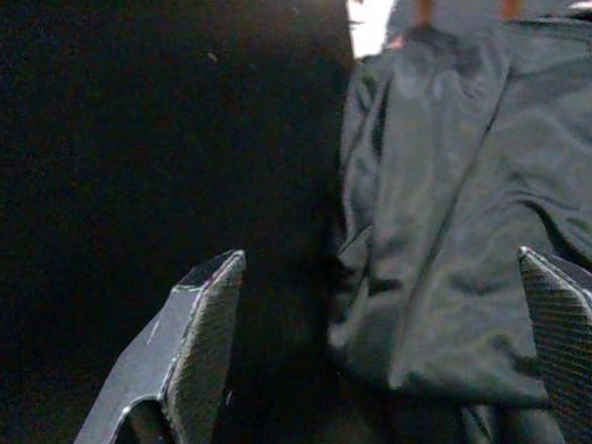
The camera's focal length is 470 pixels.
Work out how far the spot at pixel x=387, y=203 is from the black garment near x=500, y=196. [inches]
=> 2.8 in
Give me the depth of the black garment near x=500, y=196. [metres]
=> 0.286 m
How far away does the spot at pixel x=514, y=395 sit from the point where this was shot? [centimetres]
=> 24.7 cm
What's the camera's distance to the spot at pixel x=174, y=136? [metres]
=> 0.164 m
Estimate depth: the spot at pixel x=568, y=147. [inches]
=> 11.1 in
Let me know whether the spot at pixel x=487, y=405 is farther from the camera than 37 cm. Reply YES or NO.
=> NO
